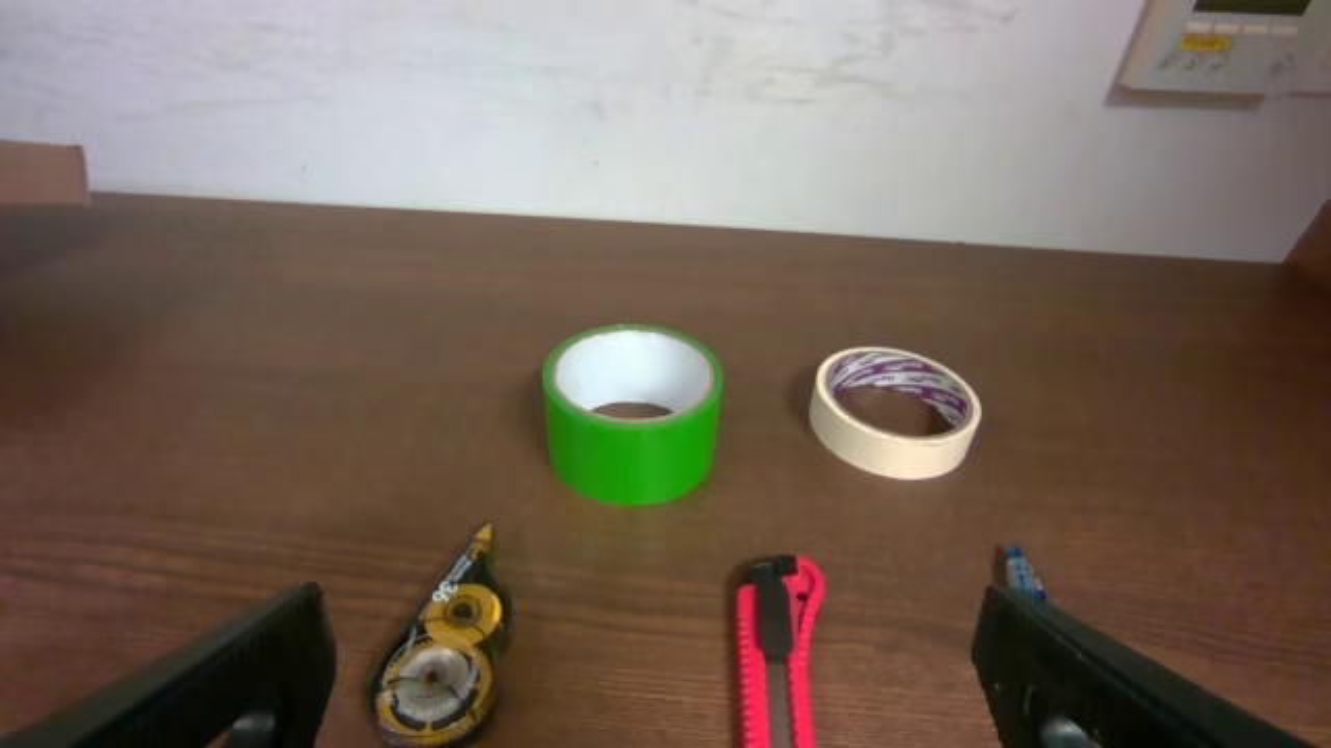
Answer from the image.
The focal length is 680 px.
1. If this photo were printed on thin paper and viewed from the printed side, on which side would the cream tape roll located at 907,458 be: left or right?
right
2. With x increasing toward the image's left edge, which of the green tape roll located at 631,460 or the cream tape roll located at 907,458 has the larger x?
the green tape roll
